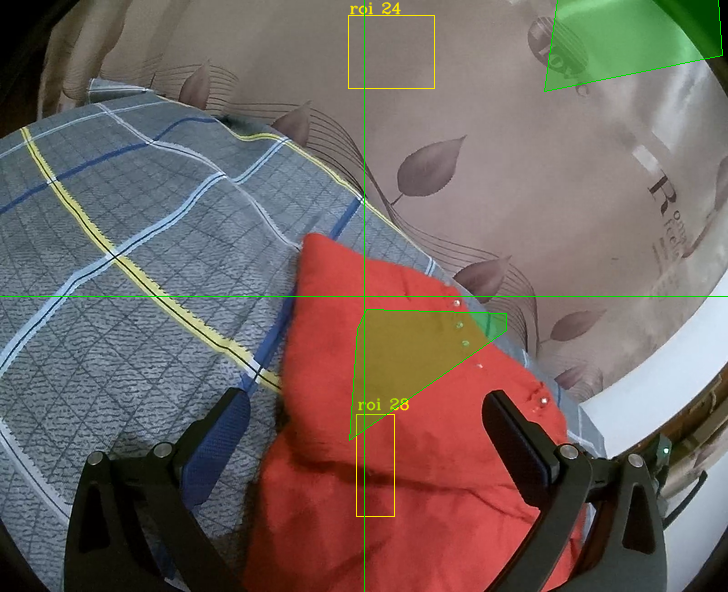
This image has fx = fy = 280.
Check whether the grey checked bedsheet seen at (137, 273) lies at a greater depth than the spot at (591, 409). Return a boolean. False
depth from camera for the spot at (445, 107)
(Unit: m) 0.224 meters.
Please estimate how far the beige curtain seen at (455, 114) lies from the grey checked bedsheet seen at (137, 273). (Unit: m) 0.302 meters.
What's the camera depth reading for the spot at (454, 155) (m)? 0.258 meters.
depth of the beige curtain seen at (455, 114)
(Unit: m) 0.227 meters.
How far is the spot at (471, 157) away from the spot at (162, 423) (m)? 0.331 meters.
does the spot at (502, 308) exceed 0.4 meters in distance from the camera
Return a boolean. False
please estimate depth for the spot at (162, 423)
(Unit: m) 0.081 meters.
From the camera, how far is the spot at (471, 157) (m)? 0.254 meters.
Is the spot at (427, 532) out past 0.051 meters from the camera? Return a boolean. True
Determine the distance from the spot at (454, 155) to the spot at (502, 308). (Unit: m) 0.205 meters.
